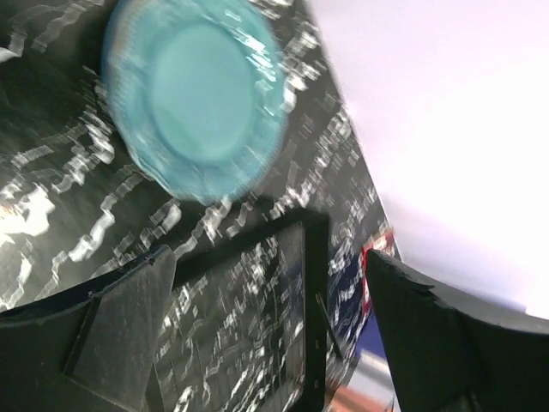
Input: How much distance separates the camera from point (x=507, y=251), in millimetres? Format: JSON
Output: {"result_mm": 672}
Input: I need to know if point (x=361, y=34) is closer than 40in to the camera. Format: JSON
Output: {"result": true}
